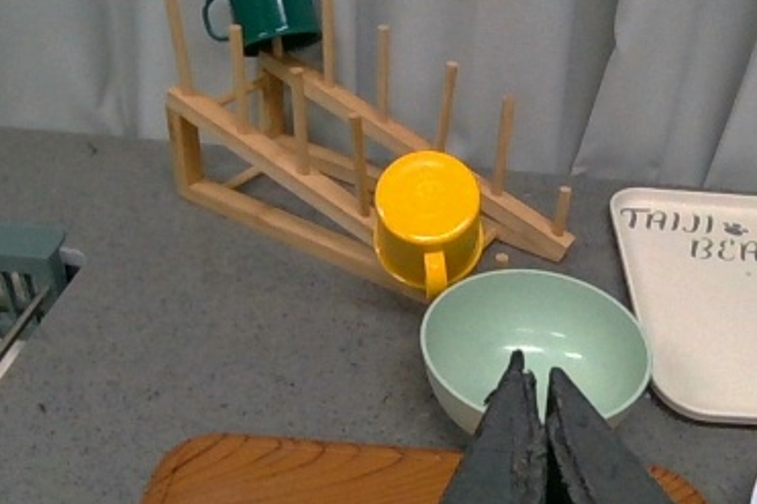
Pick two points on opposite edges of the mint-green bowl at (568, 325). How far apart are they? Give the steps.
Actual size ≈ 13.4 cm
Opposite edges: (423, 353), (645, 344)
Apparent size = sqrt((645 - 423)^2 + (353 - 344)^2) = 222 px
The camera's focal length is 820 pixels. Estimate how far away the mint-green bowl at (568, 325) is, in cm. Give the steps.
Depth = focal length * actual size / apparent size = 820 * 13.4 / 222 = 49.5 cm
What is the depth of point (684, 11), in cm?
67.2
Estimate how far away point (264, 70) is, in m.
0.719
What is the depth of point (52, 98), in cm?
76.8
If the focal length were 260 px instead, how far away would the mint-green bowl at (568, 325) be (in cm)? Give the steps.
Depth = focal length * actual size / apparent size = 260 * 13.4 / 222 = 15.7 cm
